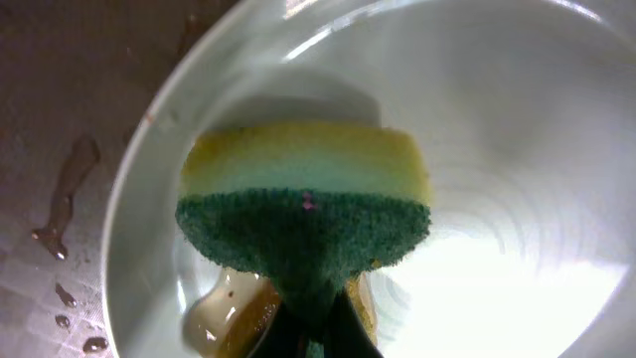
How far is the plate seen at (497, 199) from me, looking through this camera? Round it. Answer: The scene depth at the plate seen at (497, 199) is 10 cm.
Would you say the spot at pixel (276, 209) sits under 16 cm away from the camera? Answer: yes
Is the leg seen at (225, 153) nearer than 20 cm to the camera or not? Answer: I can't spot any leg.
